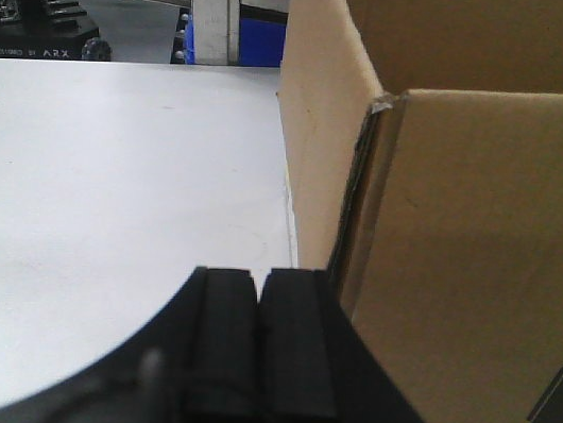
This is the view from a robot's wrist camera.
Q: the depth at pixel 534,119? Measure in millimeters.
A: Approx. 170 mm
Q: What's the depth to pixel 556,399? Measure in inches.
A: Approx. 10.7 in
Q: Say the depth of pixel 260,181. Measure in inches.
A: Approx. 21.0 in
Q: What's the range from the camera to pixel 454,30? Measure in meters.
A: Approx. 0.430 m
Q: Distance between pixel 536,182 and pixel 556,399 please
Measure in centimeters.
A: Approx. 14.2 cm
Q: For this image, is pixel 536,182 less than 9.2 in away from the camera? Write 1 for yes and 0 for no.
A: 1
